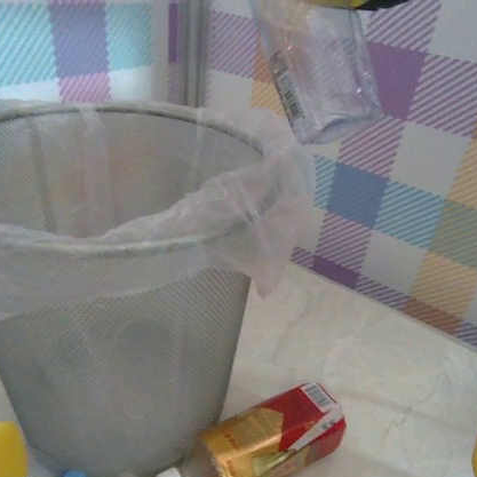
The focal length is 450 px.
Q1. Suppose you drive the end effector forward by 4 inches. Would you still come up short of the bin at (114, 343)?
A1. Yes

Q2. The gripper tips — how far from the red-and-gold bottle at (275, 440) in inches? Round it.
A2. Around 13 inches, I'd say.

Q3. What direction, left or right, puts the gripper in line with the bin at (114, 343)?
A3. left

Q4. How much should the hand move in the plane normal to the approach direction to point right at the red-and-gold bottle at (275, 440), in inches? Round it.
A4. The gripper should go 1 inch to the right and 9 inches down.

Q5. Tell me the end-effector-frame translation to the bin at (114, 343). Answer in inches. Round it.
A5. The fingertips will meet the bin at (114, 343) after a gripper-frame move of 4 inches left, 4 inches down and 7 inches forward.

